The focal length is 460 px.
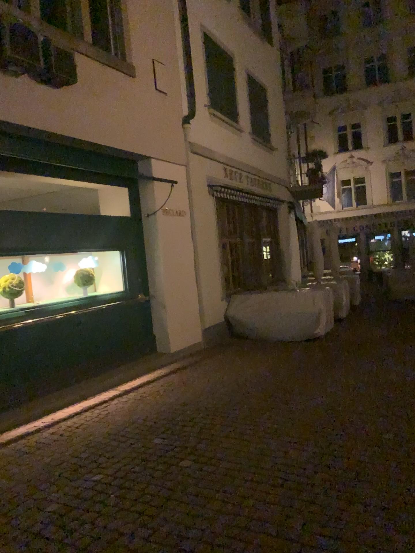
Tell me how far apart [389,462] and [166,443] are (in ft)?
5.93

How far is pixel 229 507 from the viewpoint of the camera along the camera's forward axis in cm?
294

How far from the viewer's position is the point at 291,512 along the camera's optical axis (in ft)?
9.37

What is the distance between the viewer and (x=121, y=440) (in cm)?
412

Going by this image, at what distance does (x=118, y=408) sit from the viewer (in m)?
4.97

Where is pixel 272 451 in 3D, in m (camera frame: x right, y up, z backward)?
(0.53, -1.47, -3.74)

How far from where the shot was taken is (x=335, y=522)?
8.97 ft

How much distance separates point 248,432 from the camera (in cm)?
418

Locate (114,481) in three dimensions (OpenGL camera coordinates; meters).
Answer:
(-0.67, -1.54, -3.37)

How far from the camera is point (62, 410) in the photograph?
16.1 ft

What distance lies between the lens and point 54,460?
3787mm

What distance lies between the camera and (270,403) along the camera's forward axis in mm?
4945

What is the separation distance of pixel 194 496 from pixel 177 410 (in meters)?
1.78

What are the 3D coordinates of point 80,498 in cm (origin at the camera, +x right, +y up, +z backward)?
(-87, -156, -316)
